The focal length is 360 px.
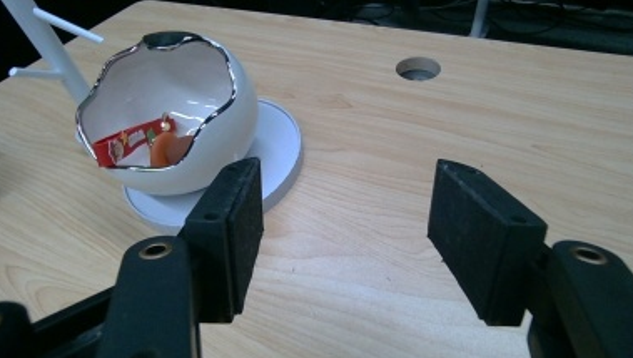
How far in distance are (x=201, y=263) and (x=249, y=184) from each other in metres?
0.024

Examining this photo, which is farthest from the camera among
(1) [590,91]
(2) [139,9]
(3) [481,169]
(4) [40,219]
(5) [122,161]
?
(2) [139,9]

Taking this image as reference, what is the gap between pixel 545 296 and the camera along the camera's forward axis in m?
0.068

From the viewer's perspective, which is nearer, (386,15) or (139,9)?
(139,9)

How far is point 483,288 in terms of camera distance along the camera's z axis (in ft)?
0.258

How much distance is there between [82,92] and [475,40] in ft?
1.426

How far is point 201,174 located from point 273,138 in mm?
95

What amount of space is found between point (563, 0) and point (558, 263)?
2189 mm

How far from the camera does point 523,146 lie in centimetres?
31.6

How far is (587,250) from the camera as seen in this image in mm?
67

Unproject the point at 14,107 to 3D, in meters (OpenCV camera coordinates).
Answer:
(-0.389, -0.091, 0.462)

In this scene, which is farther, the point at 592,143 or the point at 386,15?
the point at 386,15

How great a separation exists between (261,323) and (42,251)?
207 mm

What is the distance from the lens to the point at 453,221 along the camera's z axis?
91mm

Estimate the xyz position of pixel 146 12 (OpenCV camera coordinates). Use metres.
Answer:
(-0.293, -0.286, 0.617)

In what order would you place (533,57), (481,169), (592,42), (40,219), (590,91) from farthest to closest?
(592,42) → (533,57) → (590,91) → (40,219) → (481,169)

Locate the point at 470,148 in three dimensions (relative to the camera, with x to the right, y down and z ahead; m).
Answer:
(0.137, -0.028, 0.322)

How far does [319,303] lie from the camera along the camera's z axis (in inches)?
9.68

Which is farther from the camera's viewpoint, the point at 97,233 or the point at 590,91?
the point at 590,91

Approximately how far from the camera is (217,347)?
0.771 ft

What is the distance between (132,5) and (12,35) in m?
0.337

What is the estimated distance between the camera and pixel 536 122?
0.333 m

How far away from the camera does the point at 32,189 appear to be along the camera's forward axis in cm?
35.6
